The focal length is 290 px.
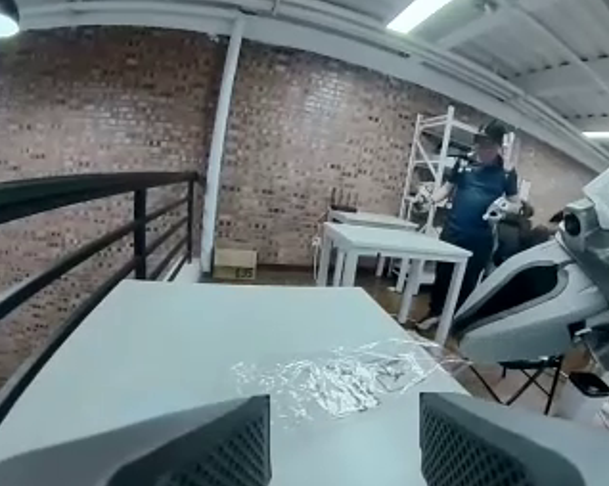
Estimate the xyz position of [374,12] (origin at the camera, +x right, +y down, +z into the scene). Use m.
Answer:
(0.661, -2.441, 2.533)

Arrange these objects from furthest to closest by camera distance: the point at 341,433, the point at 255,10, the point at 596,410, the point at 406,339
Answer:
the point at 255,10, the point at 596,410, the point at 406,339, the point at 341,433

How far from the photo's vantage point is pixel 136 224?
4.251ft

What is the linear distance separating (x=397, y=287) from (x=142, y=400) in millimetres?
2895

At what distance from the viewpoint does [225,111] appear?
258.6 centimetres

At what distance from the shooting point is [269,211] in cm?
300.7

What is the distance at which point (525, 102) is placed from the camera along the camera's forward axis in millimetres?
2819

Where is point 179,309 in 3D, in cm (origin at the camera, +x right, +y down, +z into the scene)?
(-25.4, 13.1, 56.2)

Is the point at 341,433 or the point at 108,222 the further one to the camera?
the point at 108,222

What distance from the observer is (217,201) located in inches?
113.78

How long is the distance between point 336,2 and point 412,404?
3.463 m

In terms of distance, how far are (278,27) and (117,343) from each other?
311.1 centimetres

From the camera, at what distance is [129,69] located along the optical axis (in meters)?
2.444

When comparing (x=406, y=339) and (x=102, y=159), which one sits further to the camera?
(x=102, y=159)

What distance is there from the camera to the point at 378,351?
485mm

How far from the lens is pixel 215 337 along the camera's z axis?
1.585 ft

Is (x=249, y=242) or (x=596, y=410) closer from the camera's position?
(x=596, y=410)

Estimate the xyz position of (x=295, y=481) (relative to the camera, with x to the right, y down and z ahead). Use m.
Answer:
(-0.015, 0.235, 0.237)

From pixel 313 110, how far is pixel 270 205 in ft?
3.534

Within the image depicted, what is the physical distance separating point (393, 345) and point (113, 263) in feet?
10.443

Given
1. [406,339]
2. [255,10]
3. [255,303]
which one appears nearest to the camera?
[406,339]

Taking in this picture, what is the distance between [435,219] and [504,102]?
2.048 m

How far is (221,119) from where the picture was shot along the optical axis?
2597mm
